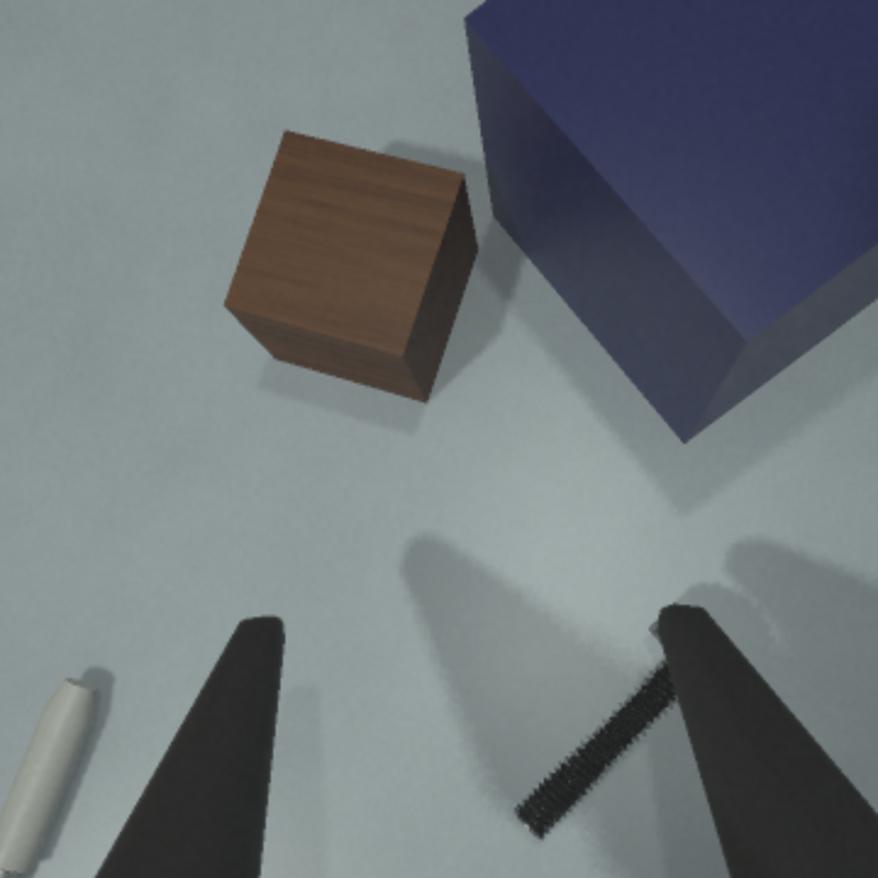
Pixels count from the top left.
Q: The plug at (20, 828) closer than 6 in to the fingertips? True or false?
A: True.
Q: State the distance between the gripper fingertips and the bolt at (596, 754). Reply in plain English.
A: Estimated at 1.6 in.
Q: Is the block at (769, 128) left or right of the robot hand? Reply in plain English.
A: My answer: right.
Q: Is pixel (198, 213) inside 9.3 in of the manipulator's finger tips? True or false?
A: True.
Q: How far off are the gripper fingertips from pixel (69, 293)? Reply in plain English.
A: Estimated at 5.0 in.
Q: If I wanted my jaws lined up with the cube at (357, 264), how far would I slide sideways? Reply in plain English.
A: About 0.7 in to the left, I think.
